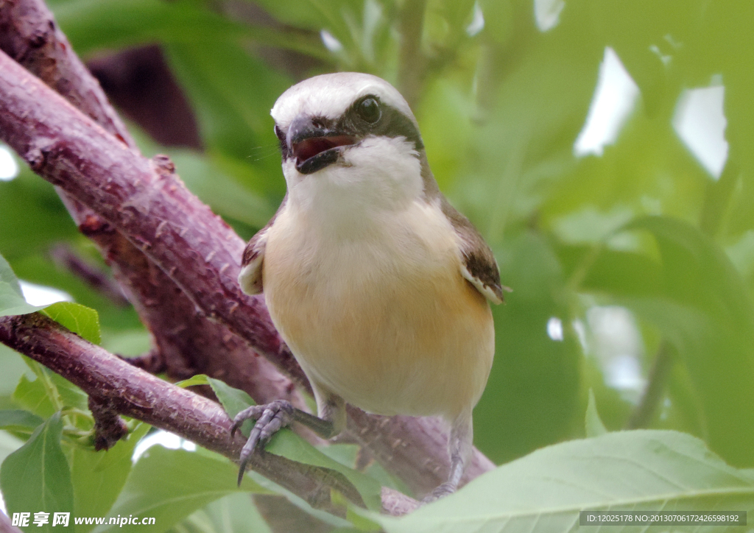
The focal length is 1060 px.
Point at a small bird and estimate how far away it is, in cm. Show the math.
Pixel: (372, 269)
Endpoints: (330, 75), (429, 498)
Apparent size = √((429 − 330)² + (498 − 75)²) = 434 px
True size ≈ 10.2 cm
Depth = focal length × true size / apparent size = 1060 × 10.2 / 434 = 24.9 cm
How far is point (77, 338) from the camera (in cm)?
22.0
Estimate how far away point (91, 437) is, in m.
0.227
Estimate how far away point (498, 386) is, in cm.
30.0
